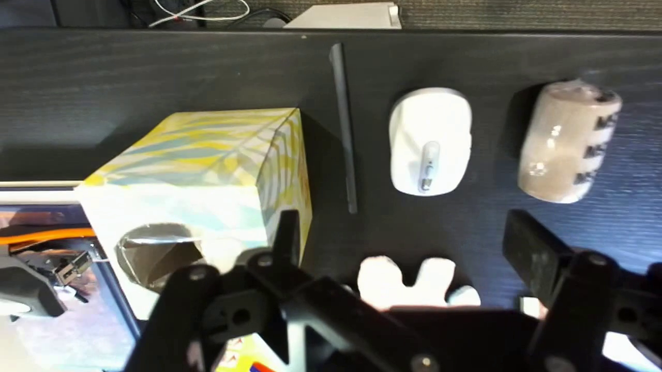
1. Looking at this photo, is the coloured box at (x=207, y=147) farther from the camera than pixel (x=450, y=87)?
no
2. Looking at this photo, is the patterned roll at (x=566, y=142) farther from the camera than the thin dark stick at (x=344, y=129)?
no
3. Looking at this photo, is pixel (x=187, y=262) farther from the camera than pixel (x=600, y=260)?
yes
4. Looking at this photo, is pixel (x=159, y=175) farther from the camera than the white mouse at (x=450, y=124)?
no
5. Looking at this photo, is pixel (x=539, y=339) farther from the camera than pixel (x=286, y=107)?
no
